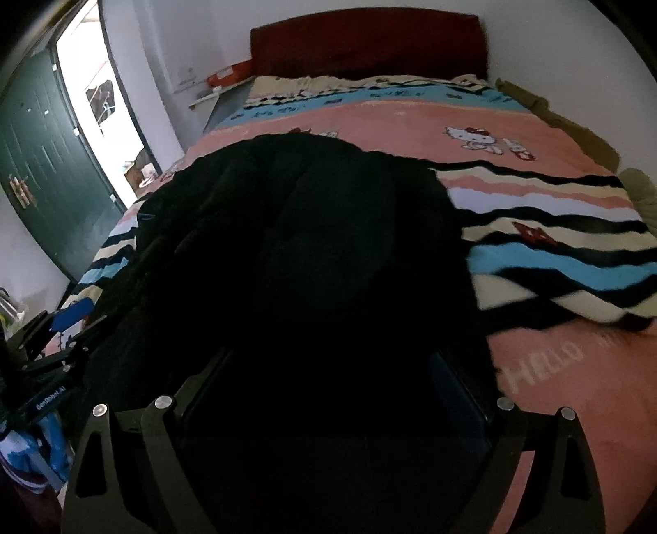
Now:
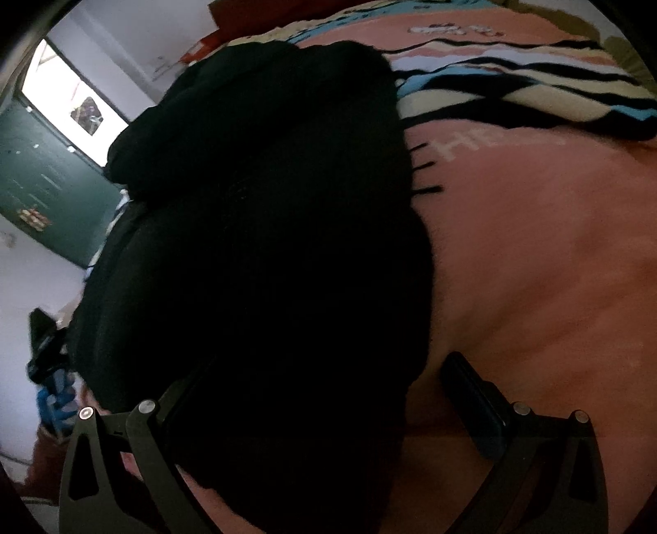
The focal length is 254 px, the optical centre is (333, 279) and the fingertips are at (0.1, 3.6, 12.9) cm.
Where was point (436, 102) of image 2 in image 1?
[504, 295]
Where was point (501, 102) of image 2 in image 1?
[549, 301]
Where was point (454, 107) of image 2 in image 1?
[516, 303]
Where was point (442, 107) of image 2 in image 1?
[508, 301]
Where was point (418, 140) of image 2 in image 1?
[497, 361]
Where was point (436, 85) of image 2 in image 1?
[506, 274]
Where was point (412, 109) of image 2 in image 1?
[487, 297]
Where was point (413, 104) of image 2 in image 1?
[487, 291]
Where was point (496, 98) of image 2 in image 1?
[546, 298]
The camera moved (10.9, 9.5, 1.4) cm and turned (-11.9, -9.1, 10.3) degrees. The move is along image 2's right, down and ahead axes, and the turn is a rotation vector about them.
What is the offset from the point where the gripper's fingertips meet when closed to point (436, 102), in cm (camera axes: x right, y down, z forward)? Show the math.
Same point in image 1: (504, 295)
Lens distortion: too large to triangulate
Estimated depth ≈ 16.4 cm
Right of the camera ≈ 8.7 cm
Down from the camera ≈ -15.0 cm
From the fingertips = (right, down, depth) − fingertips = (8.7, -15.0, 16.4) − (0.1, 3.6, 12.9) = (8.6, -18.6, 3.5) cm
Between the fingers? no
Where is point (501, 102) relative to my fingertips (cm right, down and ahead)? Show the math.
Same point in image 1: (549, 301)
Lens distortion: too large to triangulate
Estimated depth ≈ 13.6 cm
Right of the camera ≈ 14.0 cm
Down from the camera ≈ -14.8 cm
From the fingertips = (right, down, depth) − fingertips = (14.0, -14.8, 13.6) − (0.1, 3.6, 12.9) = (13.9, -18.4, 0.7) cm
Between the fingers? no
